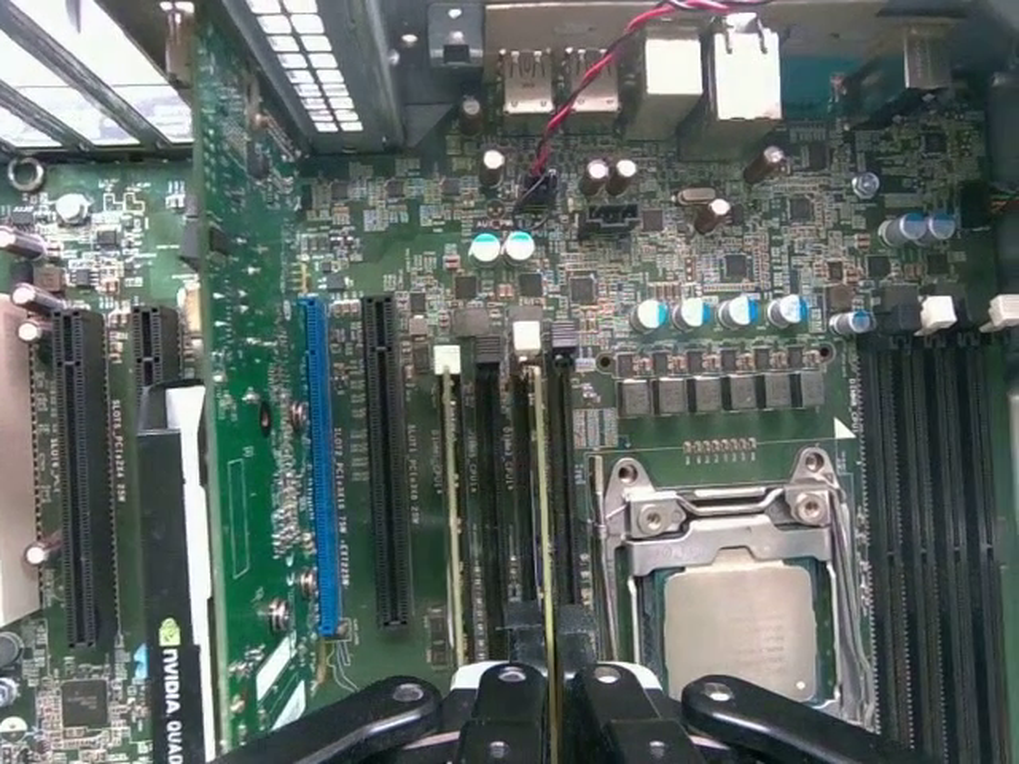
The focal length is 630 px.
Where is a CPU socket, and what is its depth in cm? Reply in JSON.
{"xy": [742, 621], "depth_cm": 17.7}
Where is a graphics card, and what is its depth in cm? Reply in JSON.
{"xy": [167, 524], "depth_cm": 10.8}
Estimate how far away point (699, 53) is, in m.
0.16
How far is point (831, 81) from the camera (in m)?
0.18
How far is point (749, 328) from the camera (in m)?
0.19
